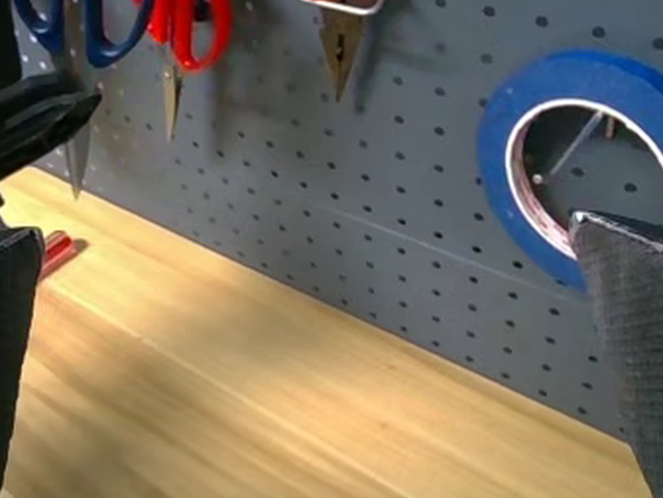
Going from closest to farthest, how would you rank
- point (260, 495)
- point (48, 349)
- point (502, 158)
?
point (502, 158) < point (260, 495) < point (48, 349)

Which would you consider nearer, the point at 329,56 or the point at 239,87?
the point at 329,56

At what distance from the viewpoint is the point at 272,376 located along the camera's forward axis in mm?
534

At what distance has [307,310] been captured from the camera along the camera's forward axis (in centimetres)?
57.3

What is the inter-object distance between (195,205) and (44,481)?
229mm

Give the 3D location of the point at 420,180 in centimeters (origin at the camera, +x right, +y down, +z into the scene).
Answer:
(4.9, -3.9, 44.6)

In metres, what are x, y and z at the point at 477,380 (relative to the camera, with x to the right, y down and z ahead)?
(0.092, 0.084, 0.519)

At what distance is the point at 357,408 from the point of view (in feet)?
1.68

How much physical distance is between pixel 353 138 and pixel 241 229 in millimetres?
160

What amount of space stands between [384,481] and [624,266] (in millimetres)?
402

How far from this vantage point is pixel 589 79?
1.065ft

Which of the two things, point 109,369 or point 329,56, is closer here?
point 329,56

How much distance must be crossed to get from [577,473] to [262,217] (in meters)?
0.26

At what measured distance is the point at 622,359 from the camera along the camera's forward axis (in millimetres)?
98

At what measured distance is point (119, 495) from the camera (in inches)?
19.04

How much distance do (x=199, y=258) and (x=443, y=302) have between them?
8.52 inches

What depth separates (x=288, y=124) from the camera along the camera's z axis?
483mm

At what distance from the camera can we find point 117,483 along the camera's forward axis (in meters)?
0.49

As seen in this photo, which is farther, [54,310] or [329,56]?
[54,310]

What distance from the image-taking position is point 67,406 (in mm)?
532

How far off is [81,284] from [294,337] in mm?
186

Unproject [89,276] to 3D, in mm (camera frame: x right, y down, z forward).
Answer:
(-197, 23, 615)

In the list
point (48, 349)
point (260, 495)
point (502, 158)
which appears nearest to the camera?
point (502, 158)
